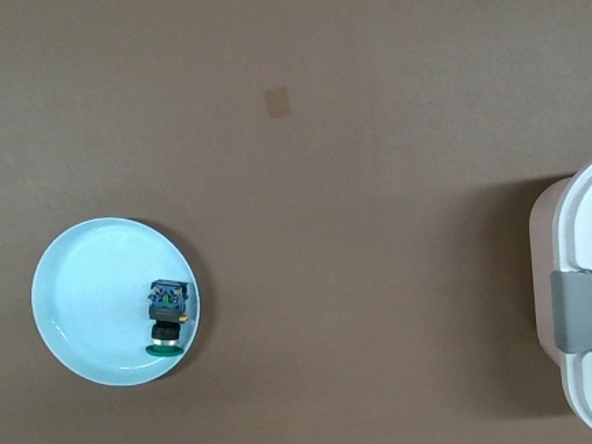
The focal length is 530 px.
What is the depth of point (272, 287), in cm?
57.3
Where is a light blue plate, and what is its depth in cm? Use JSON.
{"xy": [95, 276], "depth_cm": 57.9}
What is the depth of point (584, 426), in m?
0.57
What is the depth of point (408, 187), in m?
0.55
